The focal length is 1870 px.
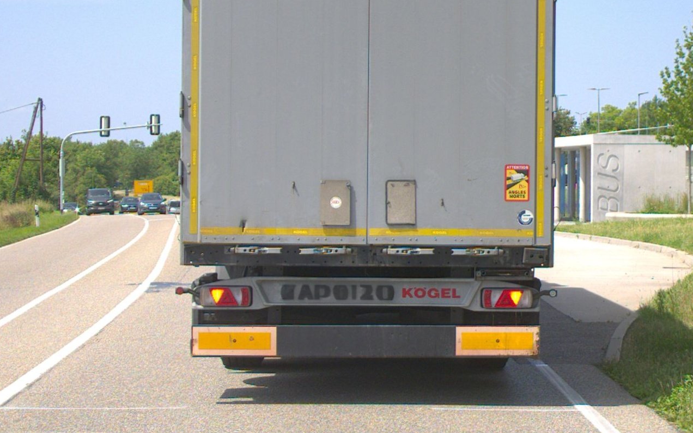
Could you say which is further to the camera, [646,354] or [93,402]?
[646,354]

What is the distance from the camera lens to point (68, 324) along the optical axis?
2039cm

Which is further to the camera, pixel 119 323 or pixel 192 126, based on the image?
pixel 119 323

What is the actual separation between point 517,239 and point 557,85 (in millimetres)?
1047

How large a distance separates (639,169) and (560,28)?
5237 centimetres

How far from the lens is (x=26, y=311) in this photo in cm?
2256

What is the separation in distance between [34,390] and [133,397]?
898 millimetres

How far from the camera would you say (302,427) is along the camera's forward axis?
38.3 feet

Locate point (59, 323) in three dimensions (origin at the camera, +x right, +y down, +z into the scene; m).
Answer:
(-3.16, 1.17, 20.58)

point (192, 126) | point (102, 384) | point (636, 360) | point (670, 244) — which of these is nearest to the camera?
point (192, 126)

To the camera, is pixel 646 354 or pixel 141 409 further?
pixel 646 354

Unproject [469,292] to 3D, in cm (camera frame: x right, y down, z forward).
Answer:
(83, 51, 1255)

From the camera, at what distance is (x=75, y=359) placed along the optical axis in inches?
632

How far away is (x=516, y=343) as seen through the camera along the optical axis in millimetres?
12384

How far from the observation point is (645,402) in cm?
1317

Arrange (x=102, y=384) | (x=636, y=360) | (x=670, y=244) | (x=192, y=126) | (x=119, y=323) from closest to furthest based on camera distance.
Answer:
1. (x=192, y=126)
2. (x=102, y=384)
3. (x=636, y=360)
4. (x=119, y=323)
5. (x=670, y=244)

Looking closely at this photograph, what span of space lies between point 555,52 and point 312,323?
9.00 feet

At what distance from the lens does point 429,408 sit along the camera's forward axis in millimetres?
12675

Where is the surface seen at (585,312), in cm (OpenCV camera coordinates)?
(283, 113, 2206)

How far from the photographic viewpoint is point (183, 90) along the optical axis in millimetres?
12193

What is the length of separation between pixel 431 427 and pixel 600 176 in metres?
58.0

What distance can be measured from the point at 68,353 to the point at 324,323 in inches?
160

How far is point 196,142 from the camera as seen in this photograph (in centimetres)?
1197
